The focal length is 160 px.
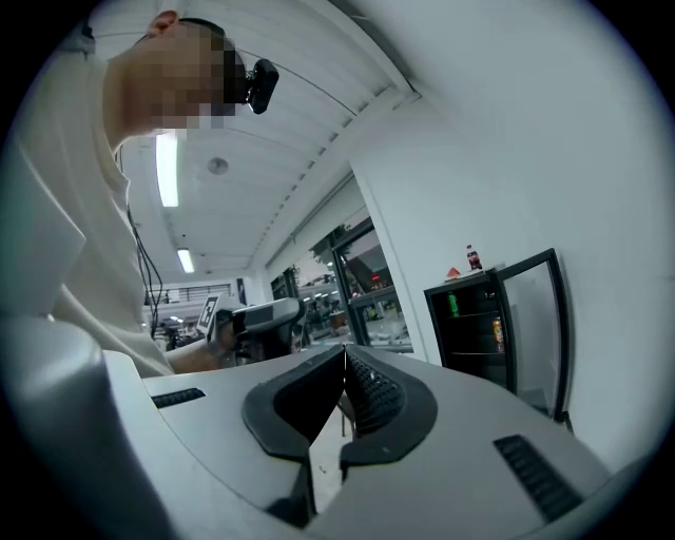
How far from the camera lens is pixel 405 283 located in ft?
4.033

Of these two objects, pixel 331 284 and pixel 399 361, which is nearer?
pixel 399 361

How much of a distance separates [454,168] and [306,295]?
270.7 cm

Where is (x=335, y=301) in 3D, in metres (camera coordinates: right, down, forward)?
(-0.115, 0.455, 2.274)

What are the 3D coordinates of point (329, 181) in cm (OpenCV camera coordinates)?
(-18.4, -113.1, 188.8)

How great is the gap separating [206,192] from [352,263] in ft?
7.329

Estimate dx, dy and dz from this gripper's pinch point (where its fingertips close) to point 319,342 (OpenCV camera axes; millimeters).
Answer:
(-446, 1271, 2627)

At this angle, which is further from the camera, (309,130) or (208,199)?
(208,199)

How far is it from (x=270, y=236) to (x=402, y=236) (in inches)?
107.56

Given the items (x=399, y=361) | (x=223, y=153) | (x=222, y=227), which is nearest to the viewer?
(x=399, y=361)

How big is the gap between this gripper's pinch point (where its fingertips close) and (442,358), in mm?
906

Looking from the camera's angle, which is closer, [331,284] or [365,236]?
[365,236]

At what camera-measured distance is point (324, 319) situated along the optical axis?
8.328ft

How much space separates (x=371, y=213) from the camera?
1411mm

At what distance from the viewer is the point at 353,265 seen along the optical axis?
2.000 meters

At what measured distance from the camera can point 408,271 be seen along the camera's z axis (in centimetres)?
121.2

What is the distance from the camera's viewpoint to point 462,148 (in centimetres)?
81.4

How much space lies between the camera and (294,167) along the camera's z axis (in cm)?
184.9

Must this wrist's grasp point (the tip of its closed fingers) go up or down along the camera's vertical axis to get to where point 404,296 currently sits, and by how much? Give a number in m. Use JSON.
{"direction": "down", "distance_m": 0.167}

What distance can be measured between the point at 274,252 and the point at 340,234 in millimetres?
2008

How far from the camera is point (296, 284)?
9.887 feet

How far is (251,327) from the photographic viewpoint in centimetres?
18.1

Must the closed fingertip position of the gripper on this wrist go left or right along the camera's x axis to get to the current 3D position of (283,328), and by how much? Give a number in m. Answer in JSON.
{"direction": "left", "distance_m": 0.080}

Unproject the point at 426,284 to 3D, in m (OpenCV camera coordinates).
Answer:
(0.622, 0.109, 1.116)

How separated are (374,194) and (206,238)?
126.01 inches

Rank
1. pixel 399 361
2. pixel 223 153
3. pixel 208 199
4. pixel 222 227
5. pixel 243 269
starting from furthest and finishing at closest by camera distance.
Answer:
1. pixel 243 269
2. pixel 222 227
3. pixel 208 199
4. pixel 223 153
5. pixel 399 361

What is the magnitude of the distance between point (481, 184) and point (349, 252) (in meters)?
1.544
